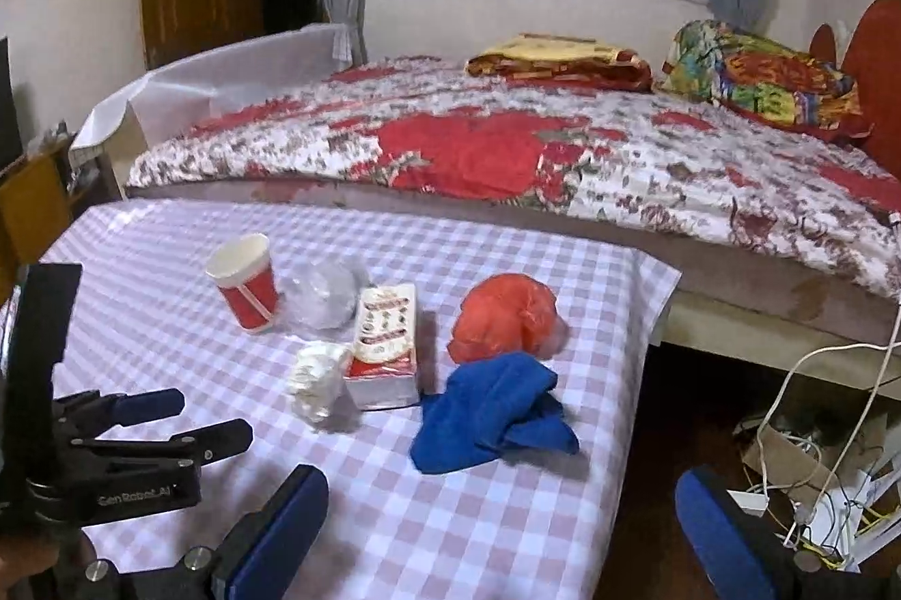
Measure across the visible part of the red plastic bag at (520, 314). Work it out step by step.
Physical size ≈ 7.7 cm
Edges: (456, 321), (556, 311)
Size in the image = sqrt((556 - 456)^2 + (321 - 311)^2) = 100 px
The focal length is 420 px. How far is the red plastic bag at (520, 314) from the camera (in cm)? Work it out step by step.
Distance from the camera = focal length * physical size / size in the image = 420 * 7.7 / 100 = 32.3 cm
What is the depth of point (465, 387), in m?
0.271
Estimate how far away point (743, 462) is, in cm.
72.8
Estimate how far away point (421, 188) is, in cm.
52.9
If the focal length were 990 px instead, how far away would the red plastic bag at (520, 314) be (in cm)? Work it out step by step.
Distance from the camera = focal length * physical size / size in the image = 990 * 7.7 / 100 = 76.2 cm
